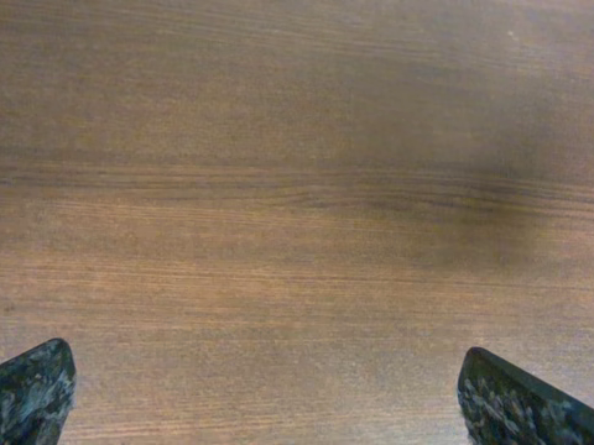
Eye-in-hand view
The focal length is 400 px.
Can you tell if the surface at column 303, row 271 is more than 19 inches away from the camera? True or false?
false
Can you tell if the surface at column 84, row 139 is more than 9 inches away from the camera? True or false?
true
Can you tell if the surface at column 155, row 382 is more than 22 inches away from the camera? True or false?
false
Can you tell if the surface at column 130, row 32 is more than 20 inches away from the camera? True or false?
false
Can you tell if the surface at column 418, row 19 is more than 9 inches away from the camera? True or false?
true
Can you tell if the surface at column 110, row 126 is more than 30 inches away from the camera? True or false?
false
